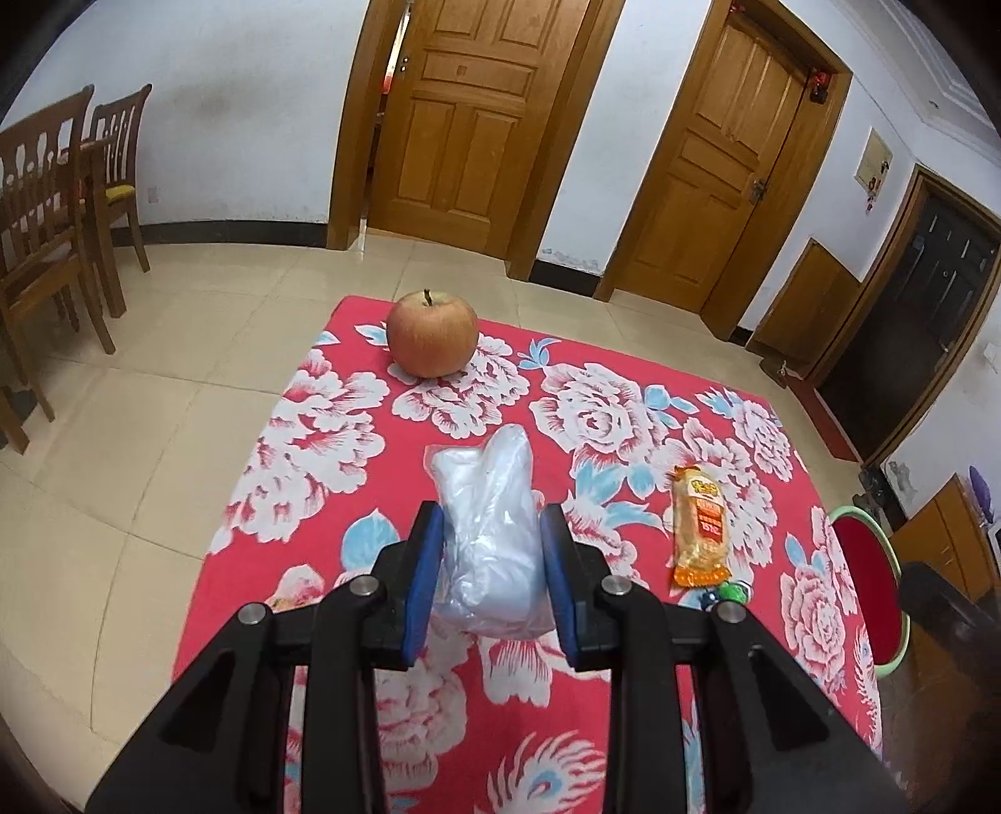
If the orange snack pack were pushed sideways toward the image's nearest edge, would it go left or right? right
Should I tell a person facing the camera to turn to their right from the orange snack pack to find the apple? yes
